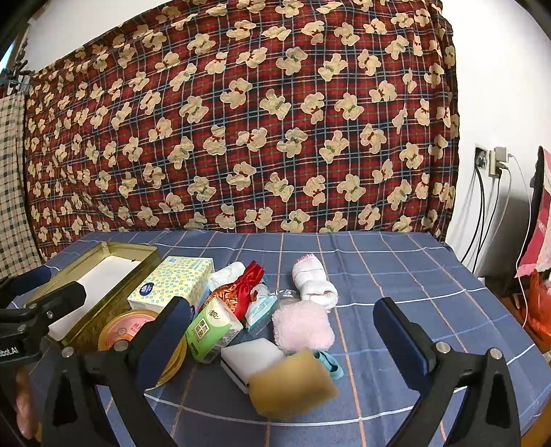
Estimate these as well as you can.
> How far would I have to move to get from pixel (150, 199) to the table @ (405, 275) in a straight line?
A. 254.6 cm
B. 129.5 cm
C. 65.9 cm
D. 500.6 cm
C
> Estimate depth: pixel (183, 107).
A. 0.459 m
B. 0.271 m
A
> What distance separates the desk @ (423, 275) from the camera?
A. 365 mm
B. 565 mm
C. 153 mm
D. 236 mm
A
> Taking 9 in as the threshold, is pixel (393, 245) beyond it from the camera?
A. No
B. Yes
B
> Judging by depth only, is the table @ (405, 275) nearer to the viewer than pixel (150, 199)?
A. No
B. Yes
B
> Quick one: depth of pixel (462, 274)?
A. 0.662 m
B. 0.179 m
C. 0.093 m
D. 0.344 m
D
